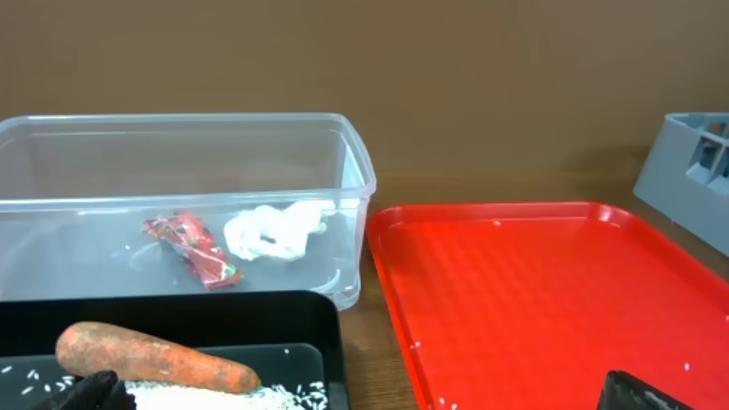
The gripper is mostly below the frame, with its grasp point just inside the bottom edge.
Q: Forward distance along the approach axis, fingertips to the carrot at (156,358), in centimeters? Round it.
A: 16
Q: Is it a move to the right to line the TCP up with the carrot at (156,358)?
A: no
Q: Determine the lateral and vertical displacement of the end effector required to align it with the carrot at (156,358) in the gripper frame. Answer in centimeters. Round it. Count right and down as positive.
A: -13, 13
